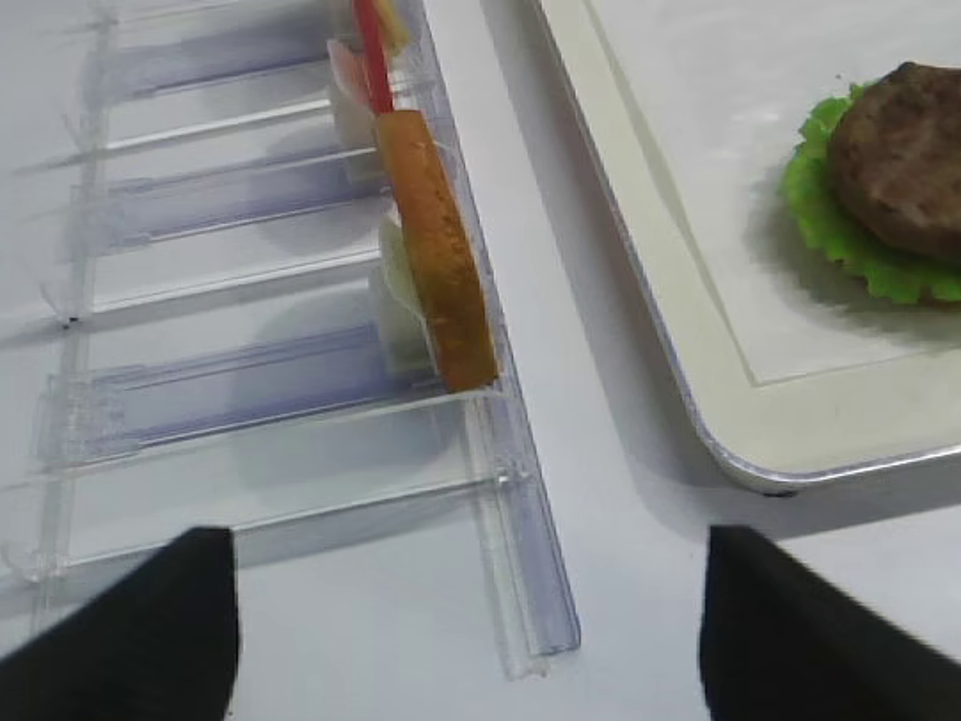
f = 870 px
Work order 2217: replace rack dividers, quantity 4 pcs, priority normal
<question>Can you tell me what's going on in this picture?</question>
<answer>A clear rack holding upright food-like slices, including a golden-brown one, stands on a white surface beside a pale tray with a brown patty on a green lettuce leaf.</answer>
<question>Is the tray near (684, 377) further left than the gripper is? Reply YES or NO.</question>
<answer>NO</answer>
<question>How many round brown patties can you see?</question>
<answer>Just one</answer>
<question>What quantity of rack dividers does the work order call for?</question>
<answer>The work order calls for 4 pcs.</answer>
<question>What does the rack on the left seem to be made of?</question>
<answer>It looks like clear plastic, possibly acrylic.</answer>
